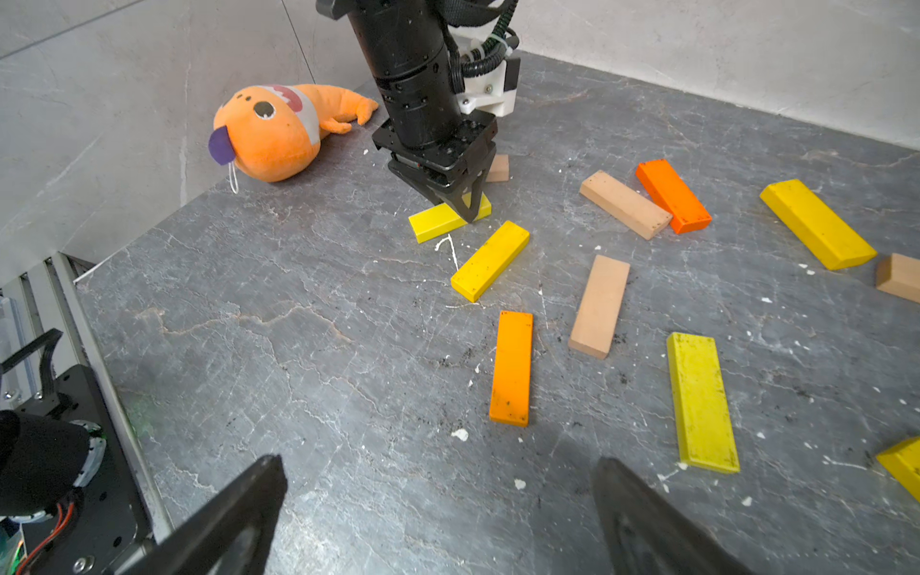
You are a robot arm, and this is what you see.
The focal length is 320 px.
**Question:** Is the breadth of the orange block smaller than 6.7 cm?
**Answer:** yes

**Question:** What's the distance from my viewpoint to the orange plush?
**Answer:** about 37.9 cm

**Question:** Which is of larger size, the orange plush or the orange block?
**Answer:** the orange plush

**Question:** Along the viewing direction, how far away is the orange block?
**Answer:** about 25.9 cm

